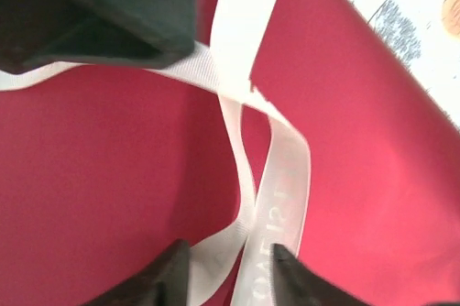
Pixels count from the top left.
How far must the arm move sideways so the gripper is aligned with the crossed ribbon seen at (x=259, y=286)?
Answer:
right by 0.015 meters
Camera-to-crossed ribbon seen at (x=259, y=286) range?
Answer:
roughly 0.172 meters
